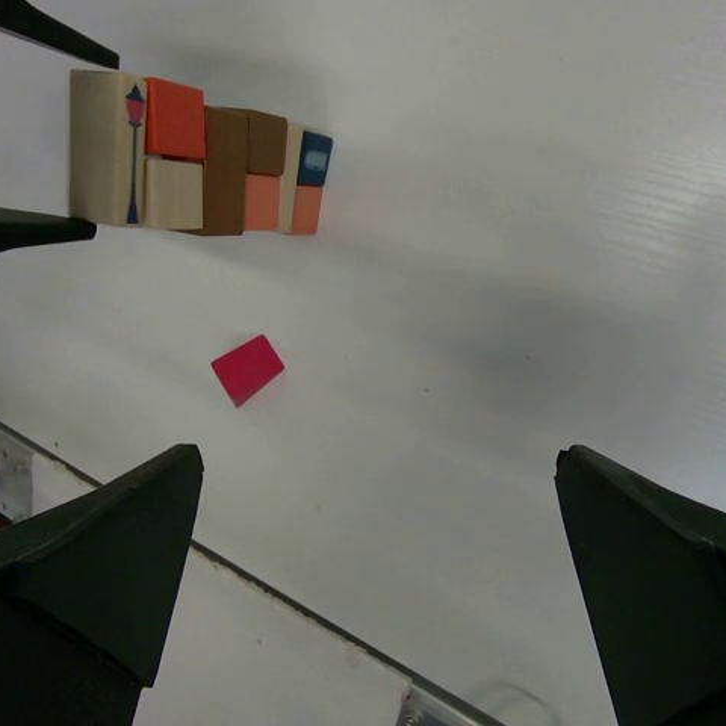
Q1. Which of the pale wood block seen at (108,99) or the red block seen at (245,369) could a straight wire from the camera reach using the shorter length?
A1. The pale wood block

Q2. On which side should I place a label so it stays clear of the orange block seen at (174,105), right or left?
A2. Right

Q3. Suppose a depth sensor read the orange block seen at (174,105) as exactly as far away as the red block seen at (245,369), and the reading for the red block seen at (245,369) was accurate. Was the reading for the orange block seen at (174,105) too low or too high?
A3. Too high

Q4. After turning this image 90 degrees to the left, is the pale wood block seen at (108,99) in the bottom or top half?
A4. Bottom

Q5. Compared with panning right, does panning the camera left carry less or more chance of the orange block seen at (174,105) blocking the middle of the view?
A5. More

